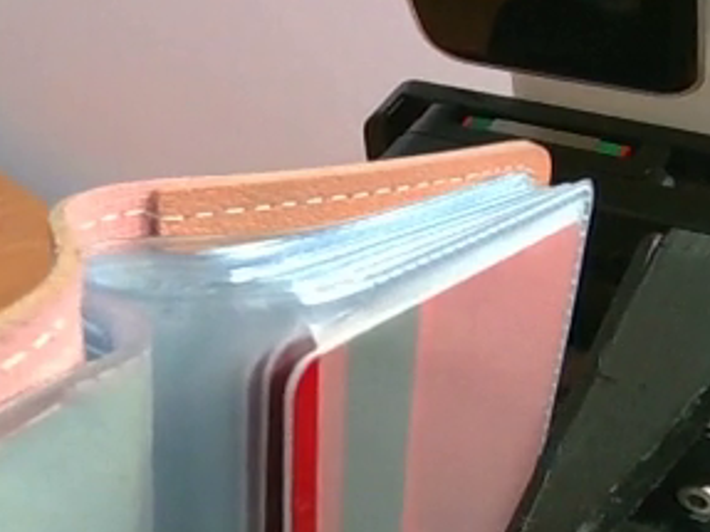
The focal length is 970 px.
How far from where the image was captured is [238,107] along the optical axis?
819 millimetres

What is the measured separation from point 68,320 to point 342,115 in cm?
73.4

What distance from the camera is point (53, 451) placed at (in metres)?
0.066

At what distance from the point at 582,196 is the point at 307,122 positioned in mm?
699

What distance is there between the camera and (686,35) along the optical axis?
123 mm

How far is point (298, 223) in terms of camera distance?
93 mm

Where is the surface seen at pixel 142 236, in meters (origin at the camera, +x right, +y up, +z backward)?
(-0.018, 0.002, -0.083)

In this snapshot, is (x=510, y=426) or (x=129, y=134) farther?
(x=129, y=134)

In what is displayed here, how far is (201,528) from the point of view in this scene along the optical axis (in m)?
0.076

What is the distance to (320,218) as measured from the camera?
9.4 cm

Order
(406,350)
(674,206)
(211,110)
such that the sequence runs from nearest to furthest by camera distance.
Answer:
(406,350)
(674,206)
(211,110)

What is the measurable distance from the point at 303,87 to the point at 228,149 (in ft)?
0.274

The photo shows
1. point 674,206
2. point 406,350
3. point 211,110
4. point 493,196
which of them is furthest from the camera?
point 211,110

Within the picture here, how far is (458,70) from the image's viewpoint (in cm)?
75.7

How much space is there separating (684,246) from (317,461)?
81 millimetres

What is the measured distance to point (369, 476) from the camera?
0.087 meters

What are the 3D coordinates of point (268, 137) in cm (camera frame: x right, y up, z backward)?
(-7.1, 10.4, -81.6)

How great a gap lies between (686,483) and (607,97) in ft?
0.215

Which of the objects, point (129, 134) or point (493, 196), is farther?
point (129, 134)

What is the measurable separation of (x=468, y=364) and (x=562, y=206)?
2.4cm

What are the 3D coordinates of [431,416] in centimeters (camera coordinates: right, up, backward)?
(0.8, -1.5, -9.6)

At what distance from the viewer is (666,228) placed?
0.477ft

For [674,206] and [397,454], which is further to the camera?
[674,206]
